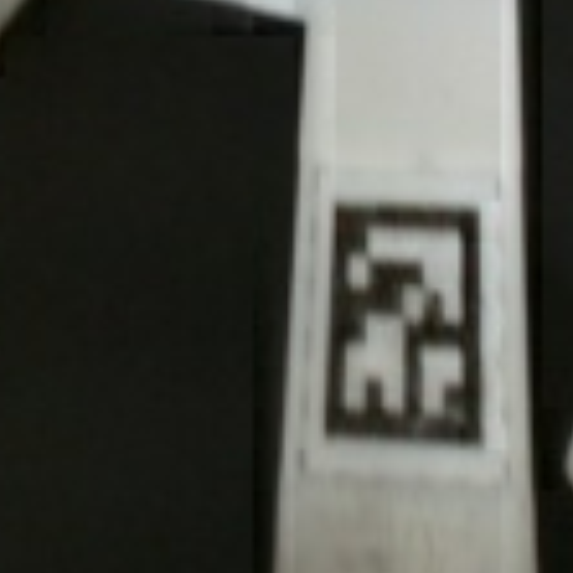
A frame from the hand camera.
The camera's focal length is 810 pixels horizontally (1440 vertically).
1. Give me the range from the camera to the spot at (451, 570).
0.093 meters
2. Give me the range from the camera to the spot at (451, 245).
0.105 meters
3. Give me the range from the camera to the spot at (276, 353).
0.138 meters
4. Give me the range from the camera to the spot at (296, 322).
0.105 meters
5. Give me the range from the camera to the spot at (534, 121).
0.146 meters
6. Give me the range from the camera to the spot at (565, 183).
0.141 meters
